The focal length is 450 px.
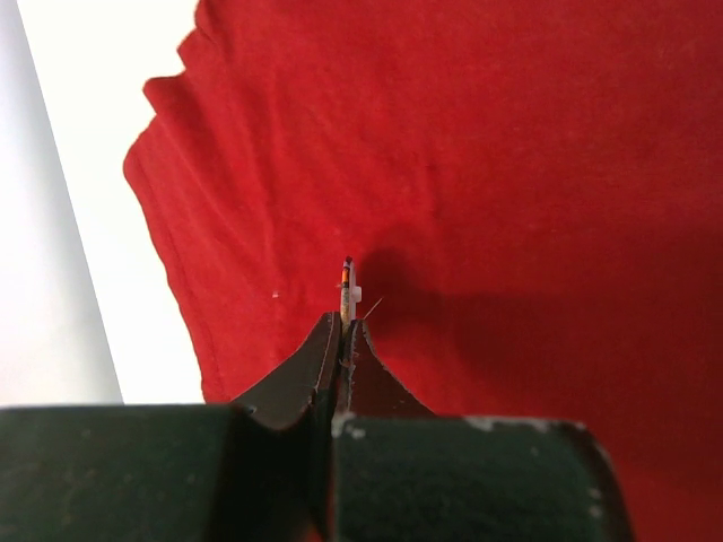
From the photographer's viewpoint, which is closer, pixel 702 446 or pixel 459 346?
pixel 702 446

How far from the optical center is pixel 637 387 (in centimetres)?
11.4

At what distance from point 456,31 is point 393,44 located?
0.077 feet

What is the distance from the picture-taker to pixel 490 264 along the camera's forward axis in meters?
0.14

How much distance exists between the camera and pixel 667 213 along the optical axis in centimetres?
10.1

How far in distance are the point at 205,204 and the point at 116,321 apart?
258 mm

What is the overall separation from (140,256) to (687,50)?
35.4 cm

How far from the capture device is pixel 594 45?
0.339ft

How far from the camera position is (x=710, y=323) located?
0.10m

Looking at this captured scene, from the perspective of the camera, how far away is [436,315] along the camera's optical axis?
0.15 metres

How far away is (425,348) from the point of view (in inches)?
6.39

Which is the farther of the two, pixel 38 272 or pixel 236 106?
pixel 38 272

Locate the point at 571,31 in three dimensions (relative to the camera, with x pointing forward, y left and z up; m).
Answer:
(0.106, -0.051, 0.059)

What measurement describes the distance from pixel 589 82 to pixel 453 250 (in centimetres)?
6.0

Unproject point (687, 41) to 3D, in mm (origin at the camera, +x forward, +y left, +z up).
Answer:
(92, -68, 49)

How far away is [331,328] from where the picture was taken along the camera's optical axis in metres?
0.13

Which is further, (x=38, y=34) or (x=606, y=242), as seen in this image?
(x=38, y=34)
